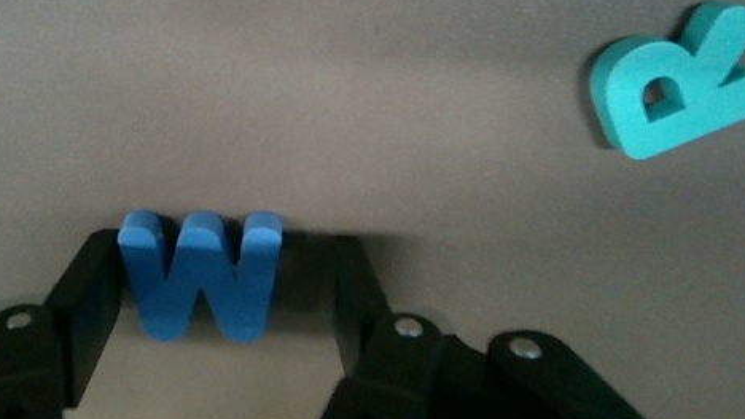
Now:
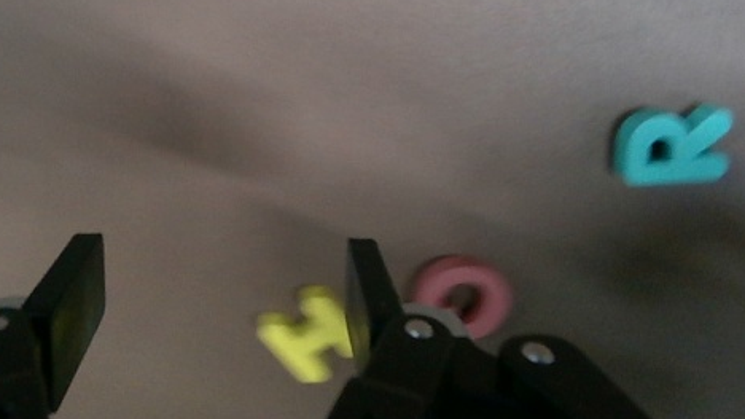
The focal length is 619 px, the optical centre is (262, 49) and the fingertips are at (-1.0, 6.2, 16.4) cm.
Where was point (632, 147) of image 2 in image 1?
[618, 103]
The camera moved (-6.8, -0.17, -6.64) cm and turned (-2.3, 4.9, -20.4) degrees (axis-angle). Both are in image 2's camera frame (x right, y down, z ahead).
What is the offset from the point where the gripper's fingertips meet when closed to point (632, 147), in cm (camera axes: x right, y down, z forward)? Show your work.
In image 1: (618, 103)
Lens distortion: small
With the camera's turn undone = (618, 103) rotated by (2.3, -4.9, 20.4) degrees = (516, 183)
Disparity in x = 516 − 632 = -116 px
Pixels from centre = 516 − 262 = 254 px
Depth = (focal length × move right − pixels from centre × move ahead) ÷ disparity = (619 × (-6.8) − 254 × (-6.64)) ÷ (-116) = (-4209.2 − (-1686.56)) ÷ (-116) = -2522.64 ÷ (-116) = 21.7 cm
Right of the camera = (x − centre x) × depth ÷ focal length = (632 − 262) × 21.7 ÷ 619 = 13.0 cm
Down from the camera = (y − centre y) × depth ÷ focal length = (147 − 49) × 21.7 ÷ 619 = 3.4 cm
Offset = (right, down, depth) − fingertips = (13.0, 3.4, 21.7) − (-1.0, 6.2, 16.4) = (14.0, -2.8, 5.3) cm
Between the fingers? no
